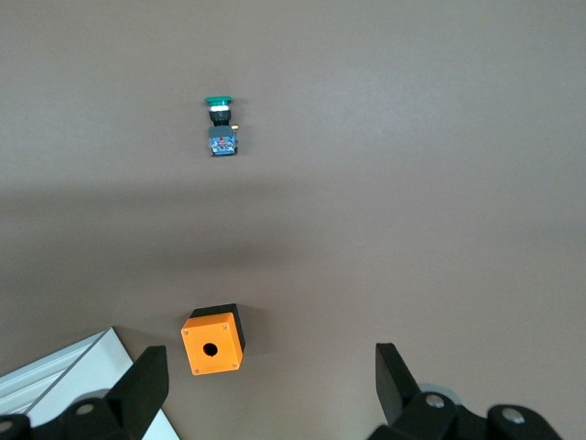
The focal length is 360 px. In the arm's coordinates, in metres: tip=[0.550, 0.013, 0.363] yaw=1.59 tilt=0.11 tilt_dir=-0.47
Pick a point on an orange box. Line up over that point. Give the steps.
Orange box: pixel (212, 334)
Spot straight below the gripper: (298, 207)
Gap right in the image ≈ -0.124 m
Gap up in the image ≈ -0.175 m
Image right, in the arm's axes = (cos(yaw), sin(yaw)) = (cos(1.59), sin(1.59)) = (-0.019, 1.000)
Image up, in the arm's axes = (-sin(yaw), cos(yaw)) = (-1.000, -0.019)
Move = gap right * image right + gap up * image up = -0.124 * (-0.019, 1.000) + (-0.175) * (-1.000, -0.019) = (0.177, -0.121) m
New position = tip + move = (0.550, 0.013) + (0.177, -0.121) = (0.727, -0.108) m
Distance to move = sqrt(0.177^2 + (-0.121)^2) = 0.214 m
Lined up before the move (within 0.02 m)? 0.214 >= 0.02, so no
